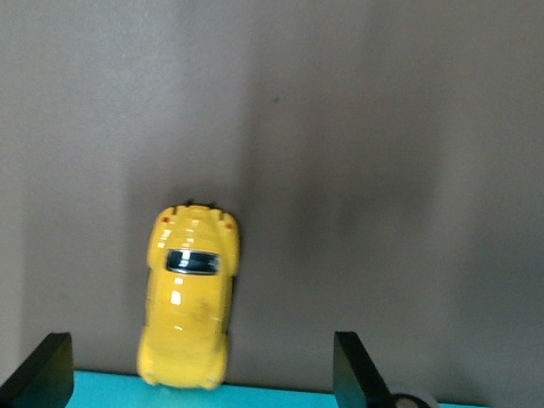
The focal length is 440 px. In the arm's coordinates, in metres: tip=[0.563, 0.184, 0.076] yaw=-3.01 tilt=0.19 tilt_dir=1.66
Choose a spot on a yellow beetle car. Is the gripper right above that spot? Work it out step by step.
Yellow beetle car: at (194, 241)
Where the gripper would land: (211, 266)
Gap right in the picture ≈ -0.009 m
Gap up in the picture ≈ 0.011 m
Picture right, in the arm's axes = (cos(yaw), sin(yaw)) = (cos(-3.01), sin(-3.01)) = (-0.991, -0.131)
Picture up, in the arm's axes = (-sin(yaw), cos(yaw)) = (0.131, -0.991)
Move = gap right × picture right + gap up × picture up = -0.009 × (-0.991, -0.131) + 0.011 × (0.131, -0.991) = (0.010, -0.010) m
New position = tip + move = (0.563, 0.184) + (0.010, -0.010) = (0.573, 0.174) m
Distance to move = √(0.010² + (-0.010)²) = 0.014 m
Lined up (within 0.02 m)? 0.014 < 0.02, so yes
